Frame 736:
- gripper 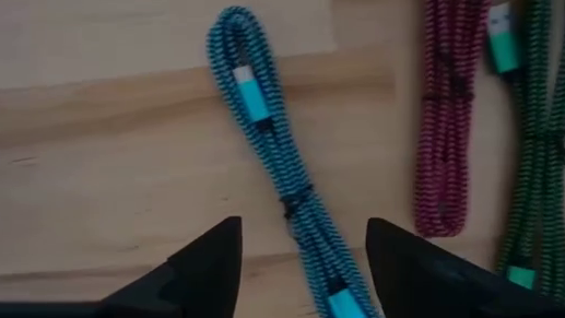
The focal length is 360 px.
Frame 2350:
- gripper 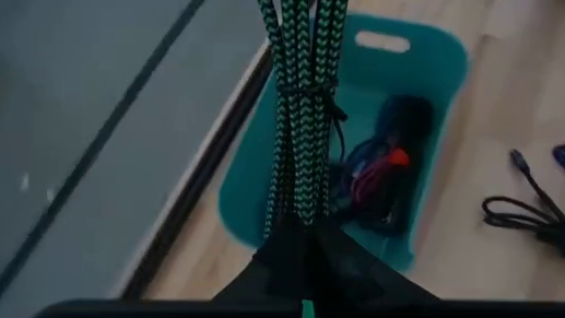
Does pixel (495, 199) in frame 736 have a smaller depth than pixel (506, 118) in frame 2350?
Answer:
Yes
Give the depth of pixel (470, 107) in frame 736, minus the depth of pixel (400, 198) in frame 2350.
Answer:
-227 millimeters
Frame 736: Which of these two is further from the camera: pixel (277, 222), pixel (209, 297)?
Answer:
Pixel (277, 222)
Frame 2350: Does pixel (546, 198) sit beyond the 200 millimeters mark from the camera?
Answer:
Yes
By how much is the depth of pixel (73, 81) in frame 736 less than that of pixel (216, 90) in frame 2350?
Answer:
1415 millimeters
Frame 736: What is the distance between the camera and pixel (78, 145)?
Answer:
Approximately 172 millimeters
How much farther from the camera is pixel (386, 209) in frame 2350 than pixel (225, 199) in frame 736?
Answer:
208 millimeters
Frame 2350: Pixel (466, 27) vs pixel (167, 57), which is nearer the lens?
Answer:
Pixel (466, 27)
